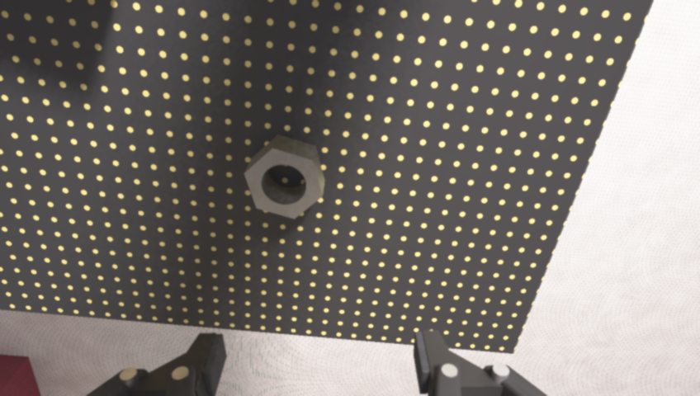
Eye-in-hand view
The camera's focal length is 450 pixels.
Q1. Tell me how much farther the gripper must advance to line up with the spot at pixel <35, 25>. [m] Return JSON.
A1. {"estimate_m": 0.093}

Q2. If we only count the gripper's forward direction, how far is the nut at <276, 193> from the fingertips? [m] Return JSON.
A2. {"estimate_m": 0.083}

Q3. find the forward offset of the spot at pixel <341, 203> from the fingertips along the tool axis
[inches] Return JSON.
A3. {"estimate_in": 3.6}

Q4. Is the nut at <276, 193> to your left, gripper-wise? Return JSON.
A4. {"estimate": true}

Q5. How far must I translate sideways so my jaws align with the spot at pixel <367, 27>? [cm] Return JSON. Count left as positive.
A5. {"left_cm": -1.8}

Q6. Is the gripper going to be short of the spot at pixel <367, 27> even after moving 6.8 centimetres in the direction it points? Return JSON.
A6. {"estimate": true}

